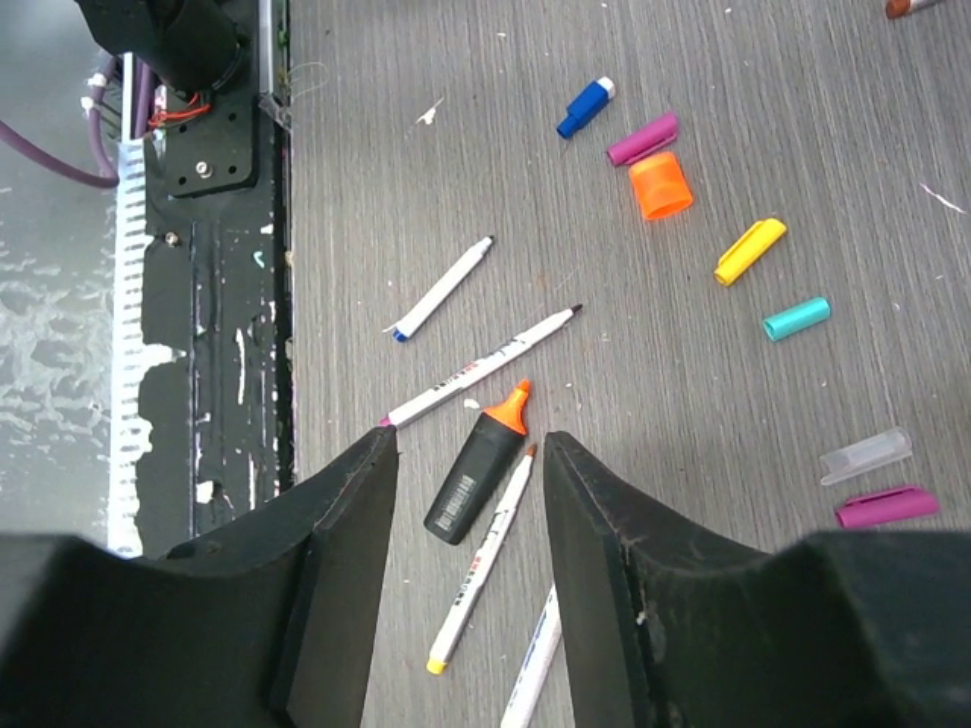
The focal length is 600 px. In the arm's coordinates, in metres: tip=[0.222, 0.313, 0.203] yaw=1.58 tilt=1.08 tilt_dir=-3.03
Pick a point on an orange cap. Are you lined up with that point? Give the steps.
Orange cap: pixel (662, 193)
Spot straight below the gripper: (540, 467)
Gap right in the picture ~ 0.072 m
Gap up in the picture ~ 0.146 m
Picture right, in the arm's axes = (cos(yaw), sin(yaw)) = (cos(1.58), sin(1.58)) = (-0.009, 1.000)
Picture up, in the arm's axes = (-sin(yaw), cos(yaw)) = (-1.000, -0.009)
Move = gap right * picture right + gap up * picture up = 0.072 * (-0.009, 1.000) + 0.146 * (-1.000, -0.009) = (-0.147, 0.071) m
New position = tip + move = (0.222, 0.313) + (-0.147, 0.071) = (0.075, 0.384) m
Length of the move = sqrt((-0.147)**2 + 0.071**2) = 0.163 m
Lined up (within 0.02 m)? 0.163 >= 0.02, so no
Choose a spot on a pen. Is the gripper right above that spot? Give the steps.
Pen: pixel (449, 633)
Spot straight below the gripper: (540, 467)
Gap right in the picture ~ -0.052 m
Gap up in the picture ~ -0.090 m
Picture right, in the arm's axes = (cos(yaw), sin(yaw)) = (cos(1.58), sin(1.58)) = (-0.009, 1.000)
Picture up, in the arm's axes = (-sin(yaw), cos(yaw)) = (-1.000, -0.009)
Move = gap right * picture right + gap up * picture up = -0.052 * (-0.009, 1.000) + (-0.090) * (-1.000, -0.009) = (0.090, -0.051) m
New position = tip + move = (0.222, 0.313) + (0.090, -0.051) = (0.312, 0.262) m
Length of the move = sqrt(0.090**2 + (-0.051)**2) = 0.103 m
Lined up (within 0.02 m)? 0.103 >= 0.02, so no
